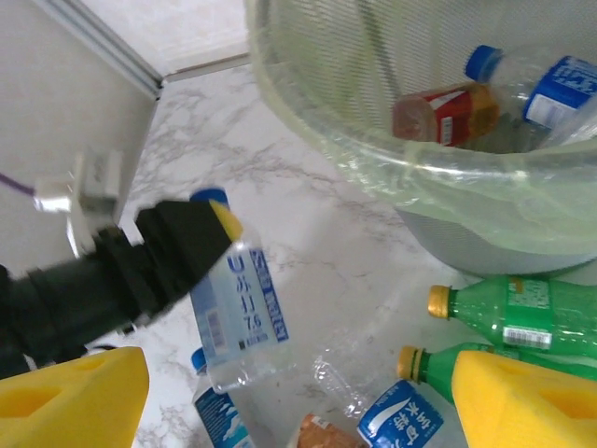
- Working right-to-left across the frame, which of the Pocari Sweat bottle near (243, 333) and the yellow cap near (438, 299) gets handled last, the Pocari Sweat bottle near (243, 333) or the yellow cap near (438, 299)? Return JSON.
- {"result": "the Pocari Sweat bottle"}
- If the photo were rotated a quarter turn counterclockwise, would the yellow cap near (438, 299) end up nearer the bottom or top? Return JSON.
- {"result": "top"}
